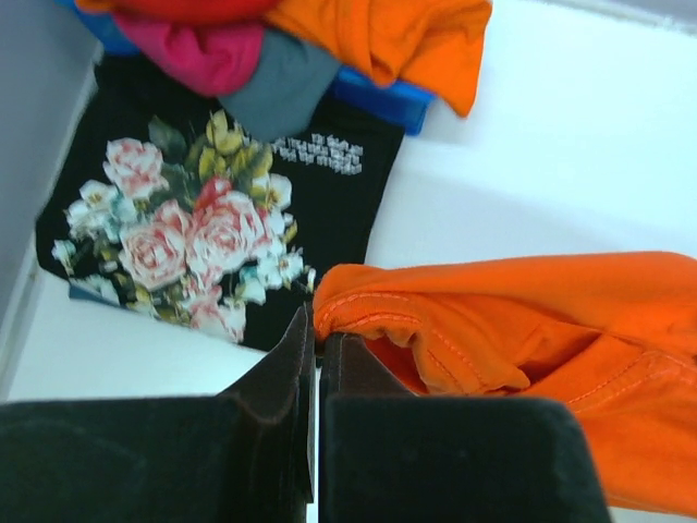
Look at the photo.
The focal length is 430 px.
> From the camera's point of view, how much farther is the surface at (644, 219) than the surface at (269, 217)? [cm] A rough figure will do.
6
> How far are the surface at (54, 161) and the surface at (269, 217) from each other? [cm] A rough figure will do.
26
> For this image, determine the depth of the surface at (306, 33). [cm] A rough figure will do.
33
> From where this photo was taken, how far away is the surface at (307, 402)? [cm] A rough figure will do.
7
